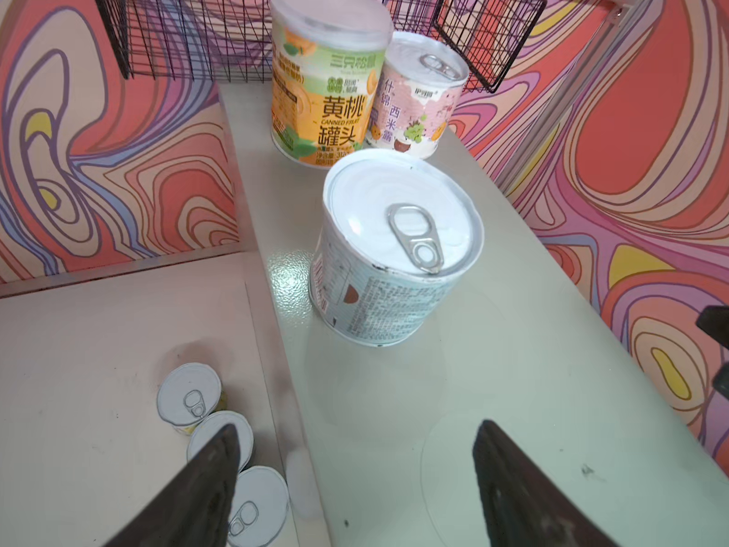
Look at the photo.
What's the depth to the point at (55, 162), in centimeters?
Depth: 39 centimeters.
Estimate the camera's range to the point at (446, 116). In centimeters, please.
Estimated at 25 centimeters.
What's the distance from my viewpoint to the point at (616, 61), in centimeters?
About 59 centimeters from the camera.
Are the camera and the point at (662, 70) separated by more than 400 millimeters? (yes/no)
yes
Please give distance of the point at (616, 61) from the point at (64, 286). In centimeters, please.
Just about 105 centimeters.
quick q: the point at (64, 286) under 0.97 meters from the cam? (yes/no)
yes
